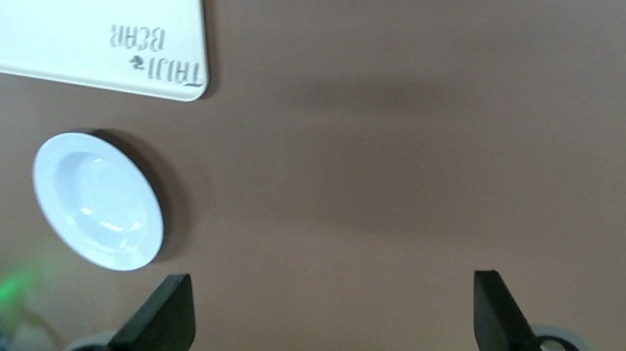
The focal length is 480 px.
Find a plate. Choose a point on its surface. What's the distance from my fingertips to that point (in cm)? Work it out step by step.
Where the fingertips would meet: at (335, 278), depth ~ 16.4 cm
Plate: at (96, 198), depth ~ 70.1 cm
Forward = object depth - fingertip depth = 70.1 - 16.4 = 53.7 cm
Right of the fingertips ~ -38.8 cm
Down from the fingertips ~ 7.9 cm
Straight-line distance = sqrt(forward**2 + right**2 + down**2) = sqrt(53.7**2 + (-38.8)**2 + 7.9**2) = 66.7 cm
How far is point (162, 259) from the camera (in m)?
0.717
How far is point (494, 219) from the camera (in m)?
0.523
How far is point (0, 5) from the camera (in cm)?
63.6
